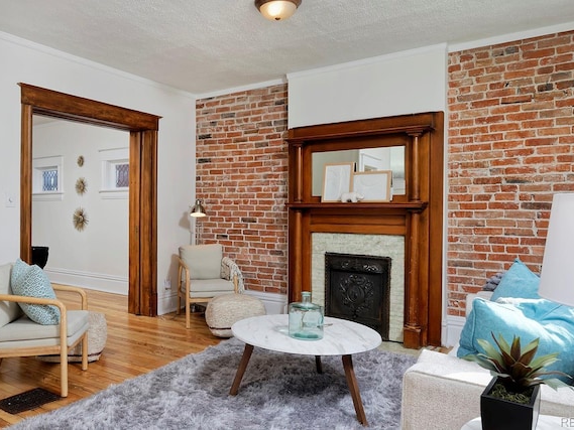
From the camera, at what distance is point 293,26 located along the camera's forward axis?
324 centimetres

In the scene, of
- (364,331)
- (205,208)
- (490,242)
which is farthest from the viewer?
(205,208)

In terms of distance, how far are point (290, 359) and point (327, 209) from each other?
154cm

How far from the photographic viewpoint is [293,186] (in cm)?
434

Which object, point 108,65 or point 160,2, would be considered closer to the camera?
point 160,2

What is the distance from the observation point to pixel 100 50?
382 centimetres

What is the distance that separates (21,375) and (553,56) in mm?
4570

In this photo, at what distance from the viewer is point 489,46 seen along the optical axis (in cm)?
346

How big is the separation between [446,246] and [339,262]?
3.34 ft

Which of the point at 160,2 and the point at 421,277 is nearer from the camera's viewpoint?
the point at 160,2

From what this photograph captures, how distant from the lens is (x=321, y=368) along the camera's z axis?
2990 mm

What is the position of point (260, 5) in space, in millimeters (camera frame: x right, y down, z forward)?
(-172, -1389, 2818)

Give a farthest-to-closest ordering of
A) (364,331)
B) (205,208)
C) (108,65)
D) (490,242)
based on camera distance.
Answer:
(205,208), (108,65), (490,242), (364,331)

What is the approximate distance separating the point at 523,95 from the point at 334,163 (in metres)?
1.71

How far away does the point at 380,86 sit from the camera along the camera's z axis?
388 centimetres

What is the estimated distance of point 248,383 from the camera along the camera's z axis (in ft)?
9.18

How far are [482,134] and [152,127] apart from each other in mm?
3366

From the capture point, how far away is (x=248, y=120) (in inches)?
191

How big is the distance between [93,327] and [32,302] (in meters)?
0.67

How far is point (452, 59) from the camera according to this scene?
3620 millimetres

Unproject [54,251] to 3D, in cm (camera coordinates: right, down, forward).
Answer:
(-367, 58, 684)

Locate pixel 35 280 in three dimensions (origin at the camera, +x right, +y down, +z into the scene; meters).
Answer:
(-1.63, 0.43, 2.82)

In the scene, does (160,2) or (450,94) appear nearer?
(160,2)
